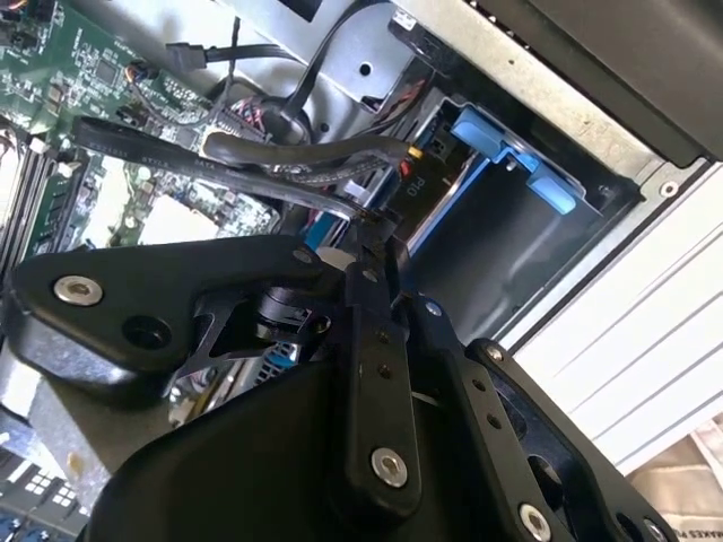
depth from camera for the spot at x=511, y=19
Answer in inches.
Maybe 4.6 in.
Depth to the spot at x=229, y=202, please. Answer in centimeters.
Somewhere near 30.5 cm.
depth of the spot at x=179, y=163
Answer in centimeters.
It's roughly 14.4 cm from the lens.
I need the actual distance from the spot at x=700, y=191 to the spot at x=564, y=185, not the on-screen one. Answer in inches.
It's about 8.7 in.
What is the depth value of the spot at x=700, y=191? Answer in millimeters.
Maybe 293 mm.
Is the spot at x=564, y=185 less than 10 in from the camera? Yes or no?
Yes
